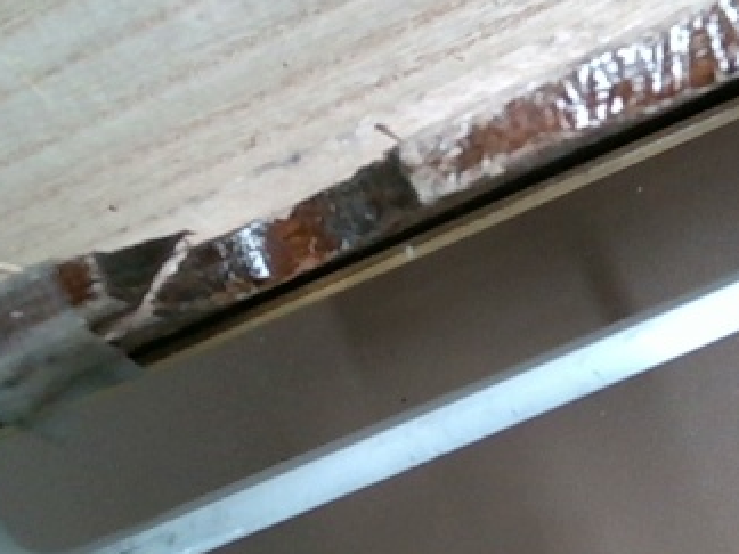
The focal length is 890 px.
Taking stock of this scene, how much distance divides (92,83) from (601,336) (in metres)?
0.115

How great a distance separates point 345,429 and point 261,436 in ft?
0.094

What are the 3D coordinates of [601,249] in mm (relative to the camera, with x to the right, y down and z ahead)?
(74, -9, 277)

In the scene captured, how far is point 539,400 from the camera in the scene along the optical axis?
0.141 m

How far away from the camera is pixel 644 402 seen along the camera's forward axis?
0.895 feet

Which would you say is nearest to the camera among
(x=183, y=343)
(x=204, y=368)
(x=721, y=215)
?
(x=183, y=343)

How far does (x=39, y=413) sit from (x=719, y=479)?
8.43 inches

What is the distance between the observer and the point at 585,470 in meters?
0.276

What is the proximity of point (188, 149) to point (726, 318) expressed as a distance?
109mm

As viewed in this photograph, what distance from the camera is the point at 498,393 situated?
141 millimetres

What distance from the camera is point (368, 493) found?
0.953 feet

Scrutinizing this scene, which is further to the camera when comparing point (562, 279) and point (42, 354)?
point (562, 279)

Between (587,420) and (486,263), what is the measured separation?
5.9cm

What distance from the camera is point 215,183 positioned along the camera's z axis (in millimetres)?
181

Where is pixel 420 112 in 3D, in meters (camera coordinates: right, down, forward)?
(0.010, -0.032, 0.172)

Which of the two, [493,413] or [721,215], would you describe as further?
[721,215]

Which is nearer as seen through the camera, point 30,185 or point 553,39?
point 553,39

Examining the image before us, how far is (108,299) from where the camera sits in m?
0.118

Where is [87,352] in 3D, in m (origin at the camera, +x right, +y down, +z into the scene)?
(-0.037, 0.010, 0.121)

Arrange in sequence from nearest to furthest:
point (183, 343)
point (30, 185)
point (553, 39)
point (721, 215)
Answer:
1. point (183, 343)
2. point (553, 39)
3. point (30, 185)
4. point (721, 215)

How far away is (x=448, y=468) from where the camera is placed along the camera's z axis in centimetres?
28.5

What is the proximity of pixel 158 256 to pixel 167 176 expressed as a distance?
0.215 ft

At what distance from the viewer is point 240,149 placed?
0.180 metres
